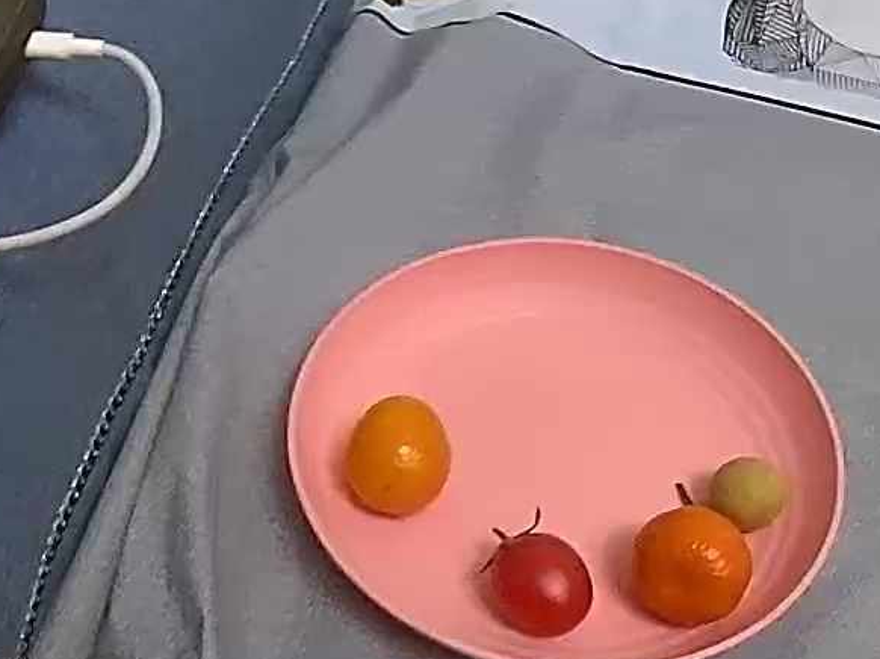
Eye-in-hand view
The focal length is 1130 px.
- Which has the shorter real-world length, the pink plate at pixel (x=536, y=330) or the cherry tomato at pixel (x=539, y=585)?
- the cherry tomato
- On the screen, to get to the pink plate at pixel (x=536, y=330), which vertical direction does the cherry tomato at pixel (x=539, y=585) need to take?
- up
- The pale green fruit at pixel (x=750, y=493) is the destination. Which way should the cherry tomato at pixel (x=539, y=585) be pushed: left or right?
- right
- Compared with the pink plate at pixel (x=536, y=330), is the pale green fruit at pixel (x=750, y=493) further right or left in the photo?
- right
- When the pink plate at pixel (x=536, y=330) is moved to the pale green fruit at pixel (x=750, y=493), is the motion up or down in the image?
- down
